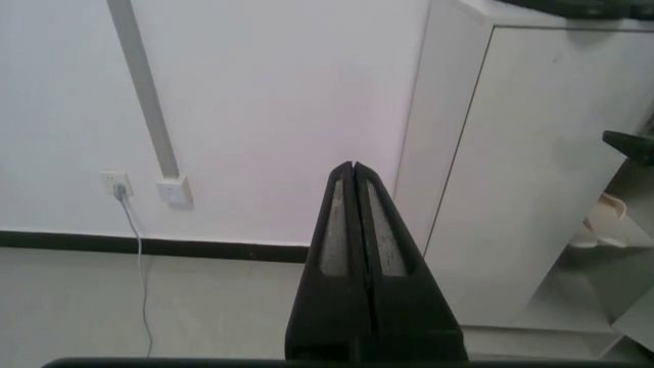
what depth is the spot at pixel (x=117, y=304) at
982 mm
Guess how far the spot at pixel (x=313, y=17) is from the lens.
697 mm
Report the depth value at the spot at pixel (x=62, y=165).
909 mm
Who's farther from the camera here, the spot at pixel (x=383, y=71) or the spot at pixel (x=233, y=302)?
the spot at pixel (x=233, y=302)
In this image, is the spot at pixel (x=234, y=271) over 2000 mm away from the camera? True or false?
false
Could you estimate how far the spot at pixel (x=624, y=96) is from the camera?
467 mm
